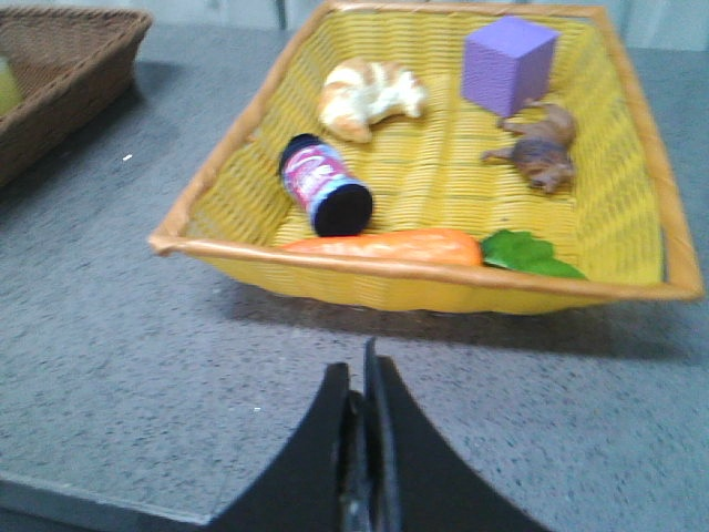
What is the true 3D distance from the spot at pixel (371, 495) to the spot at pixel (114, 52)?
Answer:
About 54.5 centimeters.
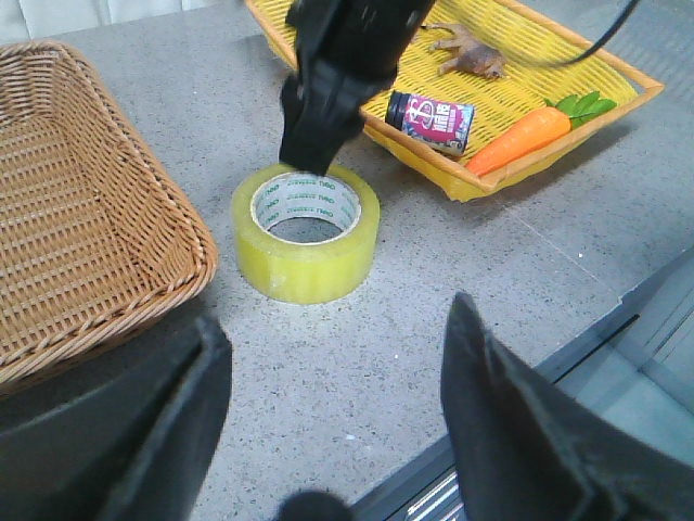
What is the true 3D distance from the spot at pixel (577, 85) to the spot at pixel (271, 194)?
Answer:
About 37.6 centimeters.
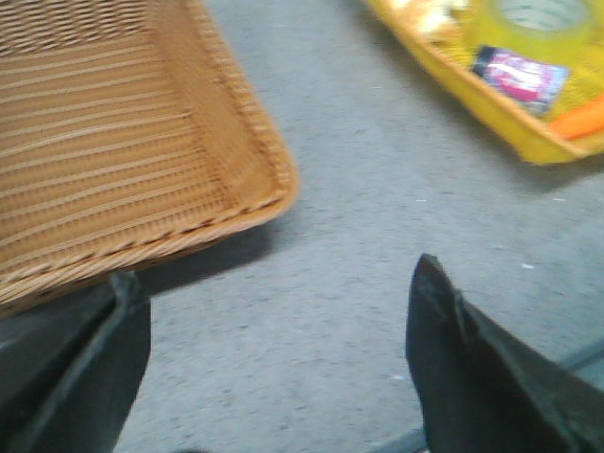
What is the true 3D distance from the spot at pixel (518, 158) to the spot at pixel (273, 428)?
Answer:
About 31.4 centimeters.
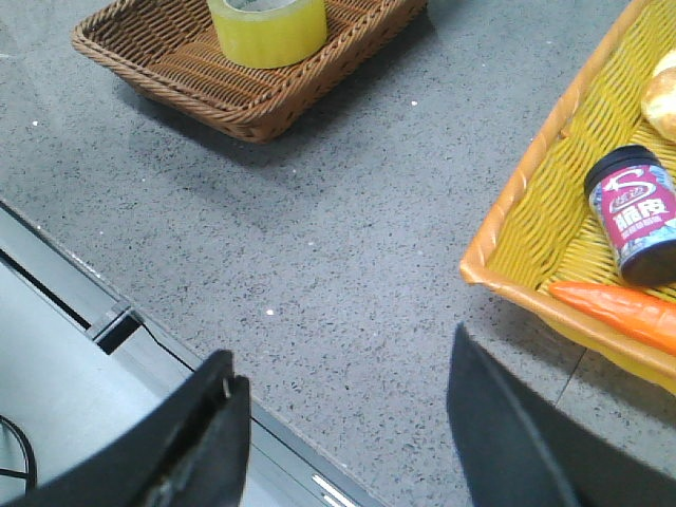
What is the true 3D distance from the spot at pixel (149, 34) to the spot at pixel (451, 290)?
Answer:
About 40.4 centimeters.
